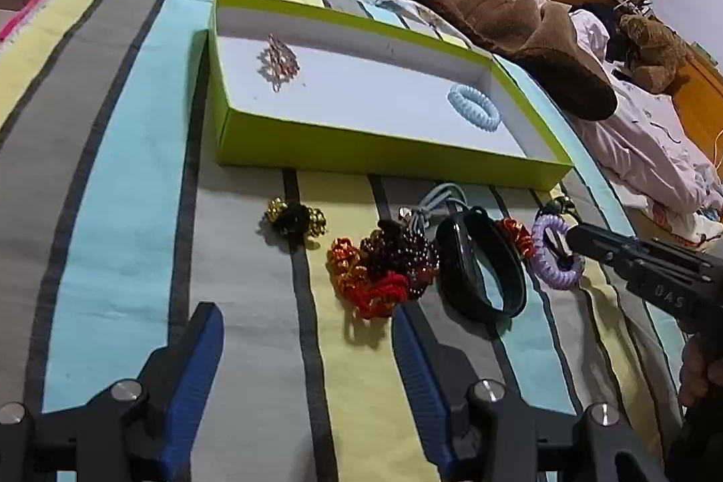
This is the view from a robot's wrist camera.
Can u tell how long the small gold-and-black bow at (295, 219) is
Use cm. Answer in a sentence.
The overall length of the small gold-and-black bow at (295, 219) works out to 2.9 centimeters.

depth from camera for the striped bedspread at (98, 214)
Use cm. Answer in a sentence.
The estimated depth of the striped bedspread at (98, 214) from the camera is 15.9 centimeters.

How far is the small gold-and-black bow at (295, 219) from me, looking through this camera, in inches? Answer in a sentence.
The z-distance from the camera to the small gold-and-black bow at (295, 219) is 7.2 inches.

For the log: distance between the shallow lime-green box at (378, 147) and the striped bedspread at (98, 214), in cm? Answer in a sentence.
The actual distance between the shallow lime-green box at (378, 147) and the striped bedspread at (98, 214) is close to 14.3 centimeters.

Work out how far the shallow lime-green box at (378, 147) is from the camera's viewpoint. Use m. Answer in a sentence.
The shallow lime-green box at (378, 147) is at a depth of 0.215 meters.

